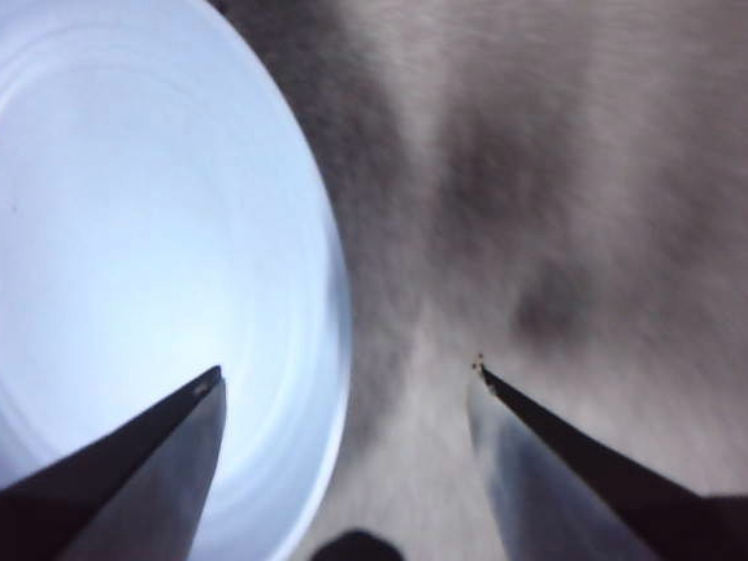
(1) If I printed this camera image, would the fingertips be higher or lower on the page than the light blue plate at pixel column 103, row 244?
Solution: lower
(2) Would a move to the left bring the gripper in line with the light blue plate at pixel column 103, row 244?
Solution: yes
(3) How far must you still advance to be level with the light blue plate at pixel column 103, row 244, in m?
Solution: roughly 0.068 metres
